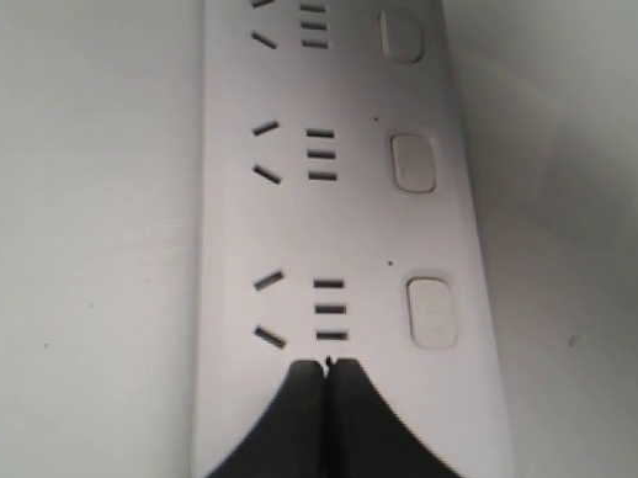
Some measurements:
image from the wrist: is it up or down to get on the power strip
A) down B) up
B
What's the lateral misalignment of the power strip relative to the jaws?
right: 0.4 cm
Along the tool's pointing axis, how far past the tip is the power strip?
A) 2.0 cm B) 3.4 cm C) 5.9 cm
B
